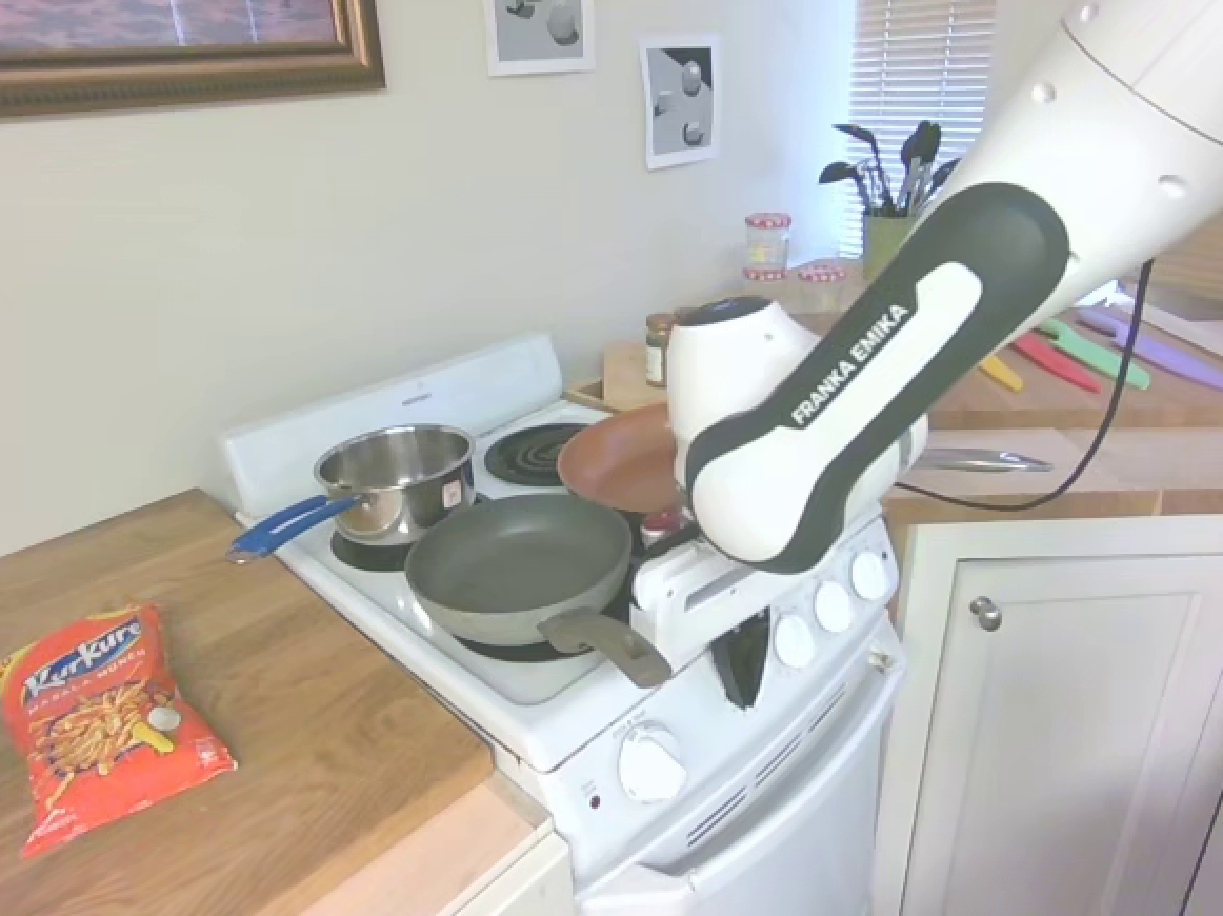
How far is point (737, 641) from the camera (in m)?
0.663
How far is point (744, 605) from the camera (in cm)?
64.5
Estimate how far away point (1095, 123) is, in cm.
34.2
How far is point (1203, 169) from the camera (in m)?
0.334
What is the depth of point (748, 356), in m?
0.547
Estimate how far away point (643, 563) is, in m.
0.595
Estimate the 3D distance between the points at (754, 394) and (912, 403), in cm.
16.6
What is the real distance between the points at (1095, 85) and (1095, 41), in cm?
2.8
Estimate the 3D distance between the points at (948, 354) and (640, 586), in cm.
29.3
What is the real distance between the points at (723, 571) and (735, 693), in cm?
13.8
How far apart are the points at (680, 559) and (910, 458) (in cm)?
17.8
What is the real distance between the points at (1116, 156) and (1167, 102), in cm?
2.5
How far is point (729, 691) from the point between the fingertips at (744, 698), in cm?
1.5
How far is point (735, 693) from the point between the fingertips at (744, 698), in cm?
1.7
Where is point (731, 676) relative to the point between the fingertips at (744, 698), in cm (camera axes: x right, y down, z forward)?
-1.5, -2.5, -2.1
